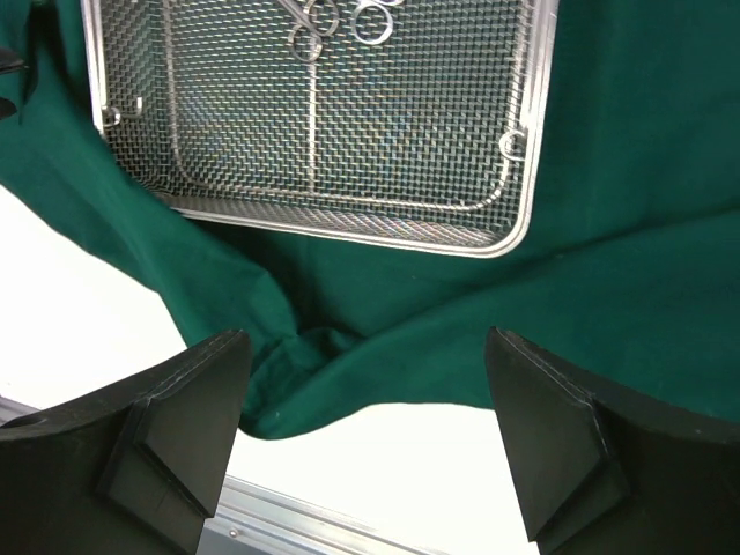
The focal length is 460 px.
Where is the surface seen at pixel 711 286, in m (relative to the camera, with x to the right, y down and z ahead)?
(0.212, 0.006, 0.278)

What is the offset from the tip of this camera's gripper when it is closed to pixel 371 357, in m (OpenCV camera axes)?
(0.006, 0.044, 0.199)

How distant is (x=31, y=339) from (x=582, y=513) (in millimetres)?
744

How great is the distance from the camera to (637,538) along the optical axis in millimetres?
69

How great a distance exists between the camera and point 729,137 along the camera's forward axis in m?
0.261

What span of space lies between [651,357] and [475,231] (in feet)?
0.471

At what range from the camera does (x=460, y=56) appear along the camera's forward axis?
0.311 m

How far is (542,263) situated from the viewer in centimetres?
31.6

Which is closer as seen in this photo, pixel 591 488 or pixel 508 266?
pixel 591 488

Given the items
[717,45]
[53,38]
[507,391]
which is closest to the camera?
[507,391]

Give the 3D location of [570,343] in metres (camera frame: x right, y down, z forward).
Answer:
(0.139, 0.047, 0.311)

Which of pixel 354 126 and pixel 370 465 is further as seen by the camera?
pixel 370 465

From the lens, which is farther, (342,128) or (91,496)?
(342,128)

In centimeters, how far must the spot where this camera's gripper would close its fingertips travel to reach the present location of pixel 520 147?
16.6

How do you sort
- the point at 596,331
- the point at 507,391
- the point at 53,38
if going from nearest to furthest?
the point at 507,391, the point at 596,331, the point at 53,38

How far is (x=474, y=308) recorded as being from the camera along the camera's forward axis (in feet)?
1.044

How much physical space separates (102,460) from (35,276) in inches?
25.60

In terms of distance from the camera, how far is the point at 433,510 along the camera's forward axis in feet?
1.354

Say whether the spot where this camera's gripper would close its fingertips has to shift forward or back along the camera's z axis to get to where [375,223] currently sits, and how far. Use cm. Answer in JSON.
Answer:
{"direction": "forward", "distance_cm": 17.5}

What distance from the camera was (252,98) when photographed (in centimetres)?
38.7

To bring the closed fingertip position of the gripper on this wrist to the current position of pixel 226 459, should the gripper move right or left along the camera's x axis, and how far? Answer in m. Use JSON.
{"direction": "left", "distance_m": 0.037}

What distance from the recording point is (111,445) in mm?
71

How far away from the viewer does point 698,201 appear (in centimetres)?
27.4

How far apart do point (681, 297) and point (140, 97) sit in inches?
17.78

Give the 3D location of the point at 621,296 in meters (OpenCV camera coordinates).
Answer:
(0.169, 0.014, 0.302)

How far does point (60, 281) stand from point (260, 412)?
36.4 centimetres

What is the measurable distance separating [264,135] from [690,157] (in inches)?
12.31
